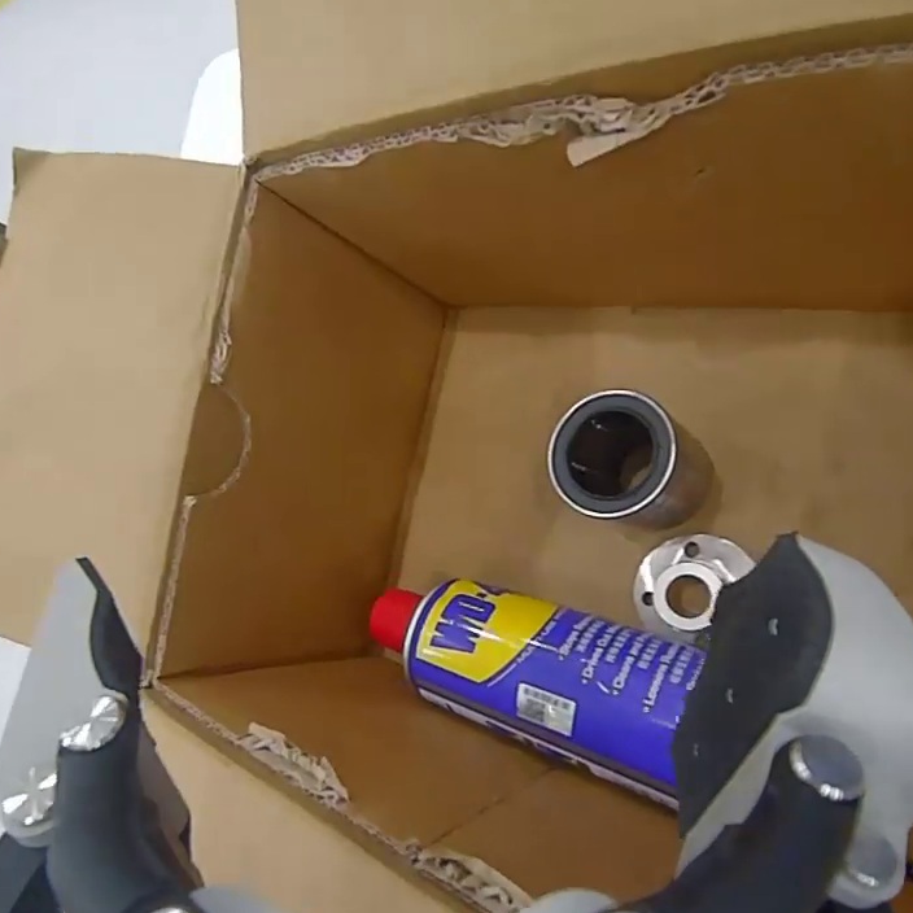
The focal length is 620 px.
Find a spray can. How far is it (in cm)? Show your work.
Pixel: (594, 690)
Opposite edges: (512, 735), (564, 608)
Size in pixels = √((564 − 512)² + (735 − 608)²) = 137 px
Actual size ≈ 5.9 cm
Distance = focal length × actual size / size in pixels = 620 × 5.9 / 137 = 26.7 cm
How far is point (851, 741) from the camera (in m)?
0.070
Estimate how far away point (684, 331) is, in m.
0.296
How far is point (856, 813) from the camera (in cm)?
6.4
